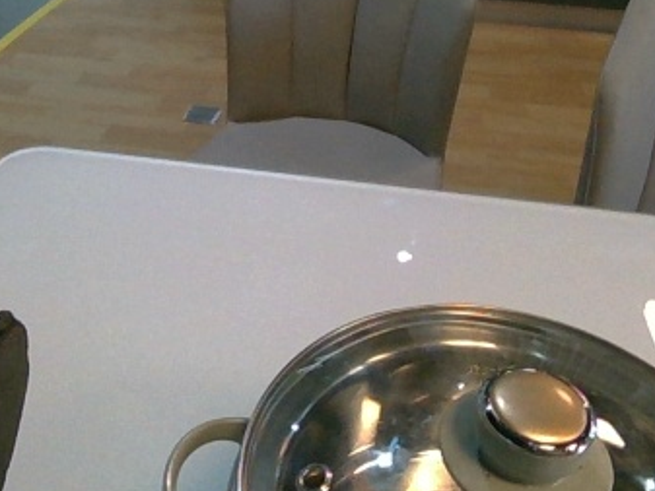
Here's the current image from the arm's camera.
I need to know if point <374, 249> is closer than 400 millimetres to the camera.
no
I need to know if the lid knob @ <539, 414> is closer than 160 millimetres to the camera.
no
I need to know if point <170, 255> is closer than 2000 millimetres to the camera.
yes
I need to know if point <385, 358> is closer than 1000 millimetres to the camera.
yes
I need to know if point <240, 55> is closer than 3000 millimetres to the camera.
yes
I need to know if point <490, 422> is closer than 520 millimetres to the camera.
yes
